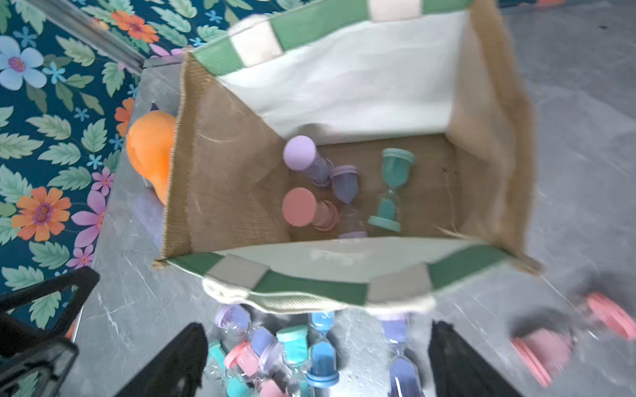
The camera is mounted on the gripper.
[INFO] farther item, the surface at column 207, row 253 vs the surface at column 263, row 183: surface at column 263, row 183
[INFO] distance camera to the surface at column 85, row 185 (m): 0.602
[INFO] viewer distance to the surface at column 411, row 55 (m): 0.240
[INFO] depth to the surface at column 387, row 67 (m): 0.258
[INFO] the surface at column 550, row 96 range from camera (m): 0.353
[INFO] spatial distance the surface at column 443, row 207 to the surface at column 263, row 183 (m): 0.242
[INFO] sensor-to-surface at column 443, row 207 distance (m): 0.361
